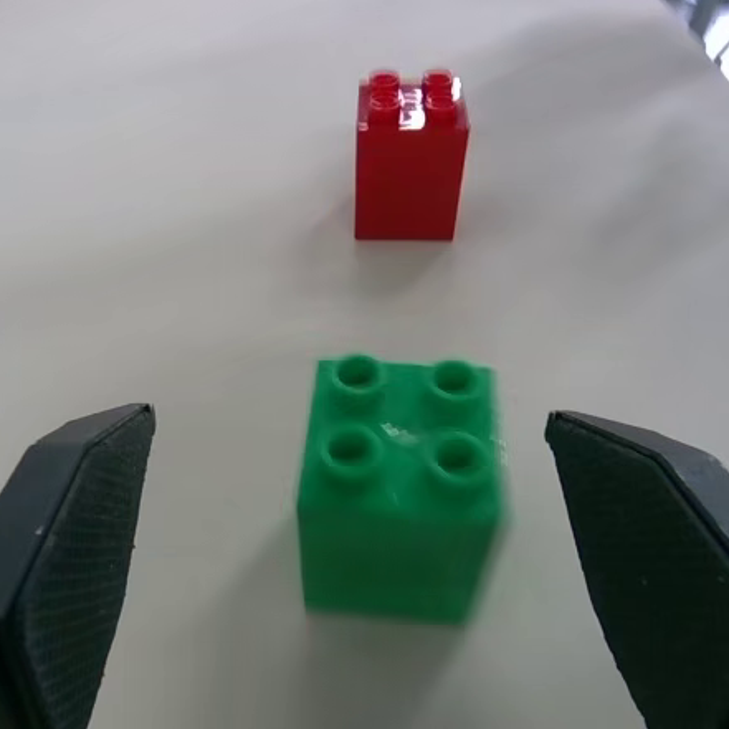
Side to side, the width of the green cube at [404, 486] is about 30 mm.
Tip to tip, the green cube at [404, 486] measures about 47 mm.
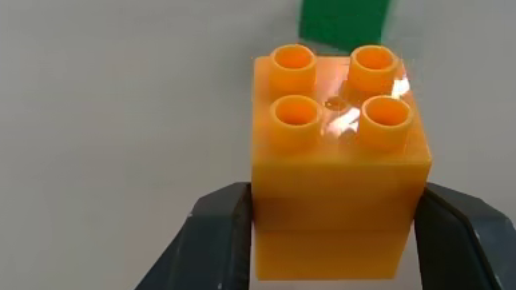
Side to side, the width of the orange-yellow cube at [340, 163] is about 31 mm.
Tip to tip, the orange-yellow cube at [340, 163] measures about 46 mm.
